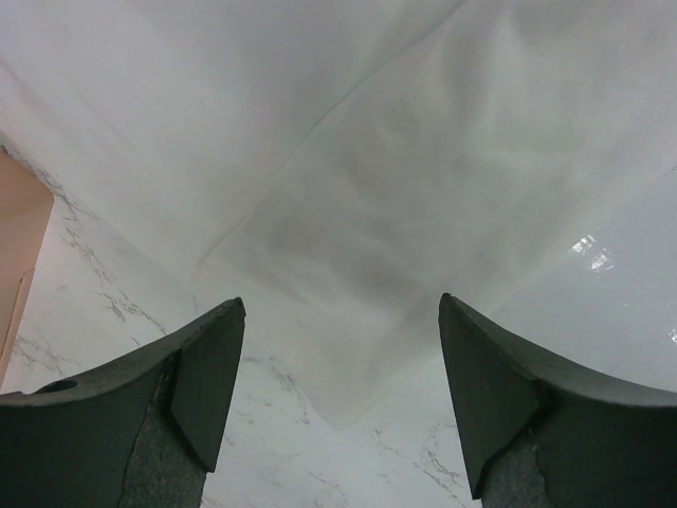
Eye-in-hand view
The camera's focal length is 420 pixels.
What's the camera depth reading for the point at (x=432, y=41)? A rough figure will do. 13 centimetres
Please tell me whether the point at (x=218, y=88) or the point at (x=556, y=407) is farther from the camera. the point at (x=218, y=88)
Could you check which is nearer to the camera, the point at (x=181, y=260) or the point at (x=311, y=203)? the point at (x=311, y=203)
